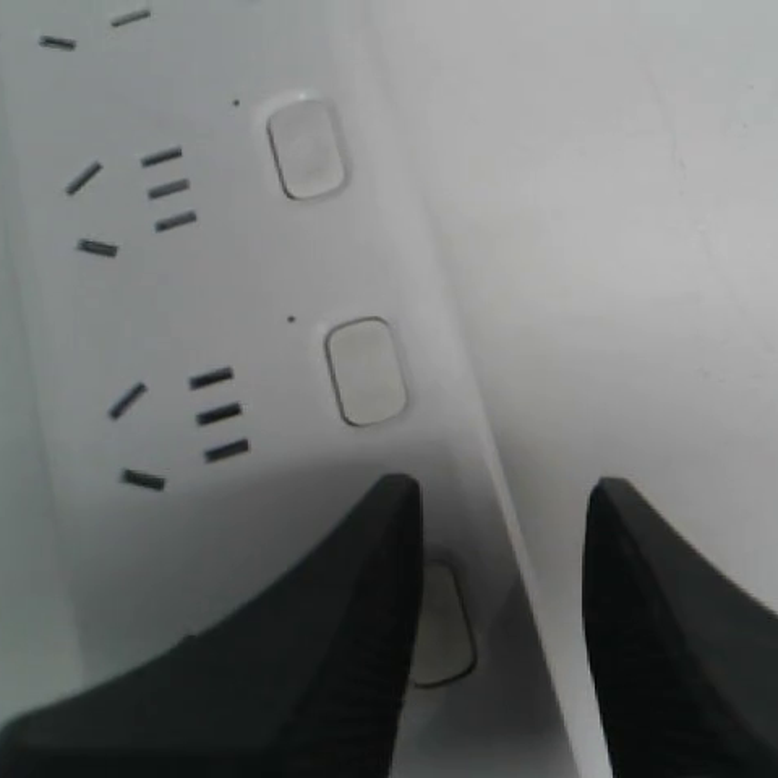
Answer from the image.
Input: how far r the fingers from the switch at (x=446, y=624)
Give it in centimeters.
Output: 1.1
